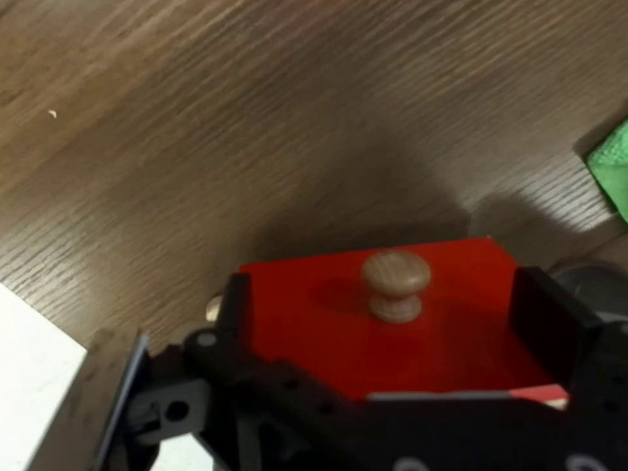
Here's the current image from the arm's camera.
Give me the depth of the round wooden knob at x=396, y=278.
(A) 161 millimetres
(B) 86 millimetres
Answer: A
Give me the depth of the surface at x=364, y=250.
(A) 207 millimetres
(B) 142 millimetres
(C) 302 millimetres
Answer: A
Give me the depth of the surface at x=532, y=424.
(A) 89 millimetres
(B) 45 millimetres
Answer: A
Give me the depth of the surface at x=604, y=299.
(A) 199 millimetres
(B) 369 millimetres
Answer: A
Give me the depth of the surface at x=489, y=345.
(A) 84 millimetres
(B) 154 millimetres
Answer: B
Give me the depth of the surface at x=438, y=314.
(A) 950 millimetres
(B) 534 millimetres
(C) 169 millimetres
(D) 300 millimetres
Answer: C
